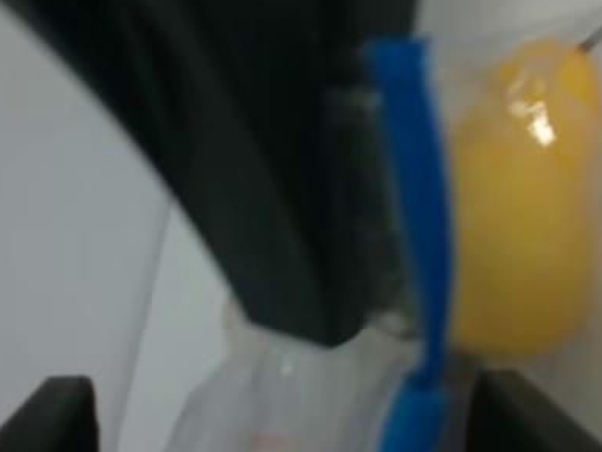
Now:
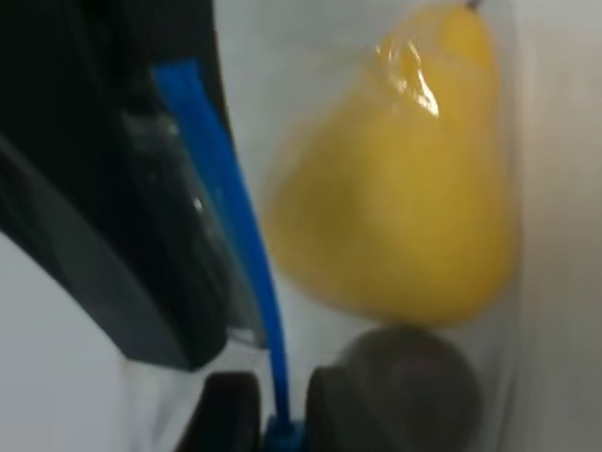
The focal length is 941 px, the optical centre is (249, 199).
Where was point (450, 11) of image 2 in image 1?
[566, 50]
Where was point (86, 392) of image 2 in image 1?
[91, 362]
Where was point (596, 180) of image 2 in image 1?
out of view
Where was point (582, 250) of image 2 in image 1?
out of view
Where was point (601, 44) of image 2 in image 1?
out of view
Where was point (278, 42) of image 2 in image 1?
hidden
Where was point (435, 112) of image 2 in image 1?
[550, 145]
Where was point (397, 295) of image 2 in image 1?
[469, 321]
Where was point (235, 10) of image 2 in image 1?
hidden
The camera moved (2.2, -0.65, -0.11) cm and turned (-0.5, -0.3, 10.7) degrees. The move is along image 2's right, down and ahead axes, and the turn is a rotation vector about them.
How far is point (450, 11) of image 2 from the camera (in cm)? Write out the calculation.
In image 1: (566, 50)
Lens distortion: small
Without the rotation = (566, 50) rotated by (0.5, 0.3, -10.7) degrees = (538, -16)
Shift in x = 538 − 450 = 88 px
Pixels from centre = 538 − 249 = 289 px
Depth = (focal length × move right − pixels from centre × move ahead) / shift = (941 × 2.2 − 289 × (-0.11)) / 88 = (2070.2 − (-31.79)) / 88 = 2101.99 / 88 = 23.9 cm
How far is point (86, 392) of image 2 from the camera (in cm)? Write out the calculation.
In image 1: (91, 362)
Lens distortion: small
Without the rotation = (91, 362) rotated by (0.5, 0.3, -10.7) degrees = (128, 379)
Shift in x = 128 − 86 = 42 px
Pixels from centre = 128 − 249 = -121 px
Depth = (focal length × move right − pixels from centre × move ahead) / shift = (941 × 2.2 − (-121) × (-0.11)) / 42 = (2070.2 − 13.31) / 42 = 2056.89 / 42 = 49.0 cm
